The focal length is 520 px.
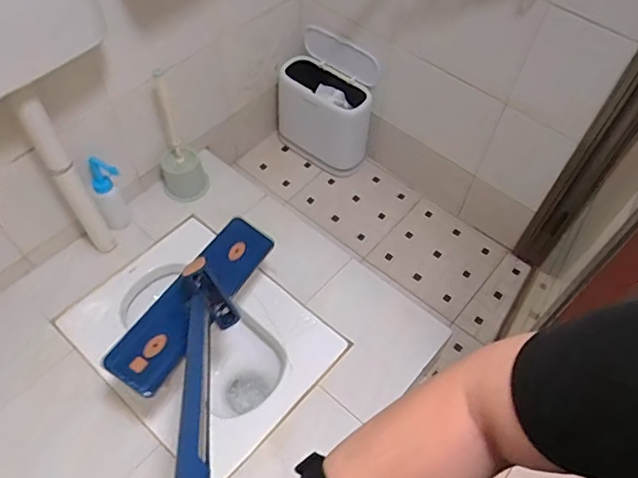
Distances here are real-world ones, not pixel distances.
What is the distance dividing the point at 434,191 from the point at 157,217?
2.634ft

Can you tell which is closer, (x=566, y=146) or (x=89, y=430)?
(x=89, y=430)

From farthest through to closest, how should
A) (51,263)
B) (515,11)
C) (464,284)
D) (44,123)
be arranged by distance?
(464,284) > (51,263) > (515,11) > (44,123)

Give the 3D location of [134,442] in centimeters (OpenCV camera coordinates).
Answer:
(-36.8, 40.6, 103.5)

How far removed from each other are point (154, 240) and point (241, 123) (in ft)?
1.692

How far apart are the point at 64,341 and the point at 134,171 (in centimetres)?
46.0

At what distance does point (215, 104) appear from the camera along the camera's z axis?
1540 mm

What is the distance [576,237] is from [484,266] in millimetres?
254

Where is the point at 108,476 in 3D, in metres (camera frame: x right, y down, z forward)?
(-0.407, 0.460, 1.003)

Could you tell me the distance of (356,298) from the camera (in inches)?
47.31

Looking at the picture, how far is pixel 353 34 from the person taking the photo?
1.434 m

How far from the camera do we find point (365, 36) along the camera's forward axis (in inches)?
55.80

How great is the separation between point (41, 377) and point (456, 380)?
1.045m

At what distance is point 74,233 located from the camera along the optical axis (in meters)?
1.261

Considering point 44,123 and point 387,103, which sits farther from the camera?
point 387,103

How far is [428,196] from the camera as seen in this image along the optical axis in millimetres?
1589

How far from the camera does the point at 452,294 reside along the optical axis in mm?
1422

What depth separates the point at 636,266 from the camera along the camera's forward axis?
514mm

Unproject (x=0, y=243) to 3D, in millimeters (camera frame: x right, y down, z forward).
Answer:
(-706, 11, 1149)

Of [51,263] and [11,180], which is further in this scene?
[51,263]

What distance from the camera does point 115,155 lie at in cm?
129.9

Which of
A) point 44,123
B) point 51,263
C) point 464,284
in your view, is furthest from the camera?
point 464,284

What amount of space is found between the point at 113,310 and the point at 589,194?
114.9cm
